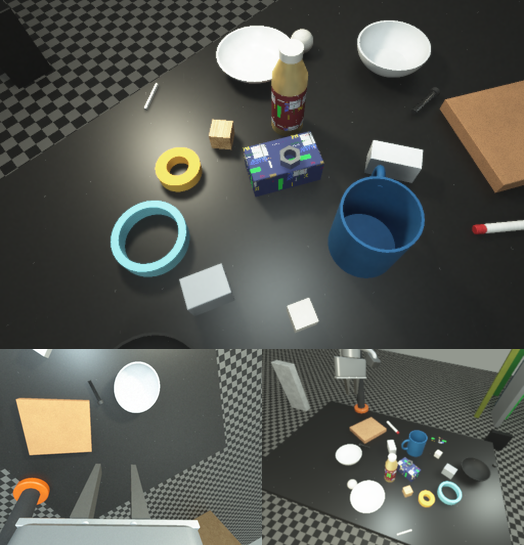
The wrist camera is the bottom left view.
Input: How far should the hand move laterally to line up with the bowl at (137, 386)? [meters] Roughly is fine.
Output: Maybe 0.04 meters to the right.
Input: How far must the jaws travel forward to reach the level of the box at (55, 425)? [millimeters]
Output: About 213 millimeters along the axis.
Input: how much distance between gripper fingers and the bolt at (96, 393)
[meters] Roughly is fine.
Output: 0.27 meters in a straight line.
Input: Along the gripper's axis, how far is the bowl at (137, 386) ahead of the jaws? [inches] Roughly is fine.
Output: Around 12 inches forward.
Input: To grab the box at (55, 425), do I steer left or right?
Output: Left.
